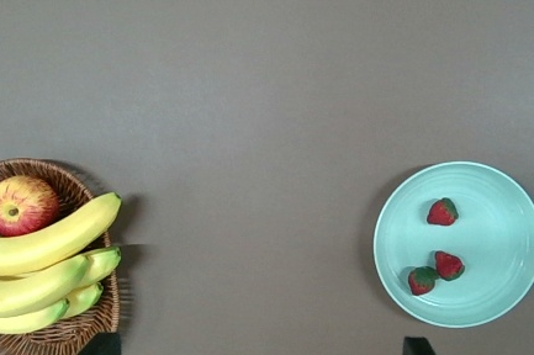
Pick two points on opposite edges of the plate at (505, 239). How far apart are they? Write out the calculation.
Actual span ≈ 19.8 cm
Edges: (451, 162), (466, 327)
Span in the image = √((466 - 451)² + (327 - 162)²) = 166 px
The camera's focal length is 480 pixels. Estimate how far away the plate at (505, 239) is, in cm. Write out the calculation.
Distance = focal length × actual span / span in the image = 480 × 19.8 / 166 = 57.3 cm
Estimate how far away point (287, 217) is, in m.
0.591
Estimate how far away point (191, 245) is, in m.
0.597
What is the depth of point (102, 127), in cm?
59.0
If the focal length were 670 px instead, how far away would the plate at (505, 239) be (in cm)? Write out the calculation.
Distance = focal length × actual span / span in the image = 670 × 19.8 / 166 = 79.9 cm
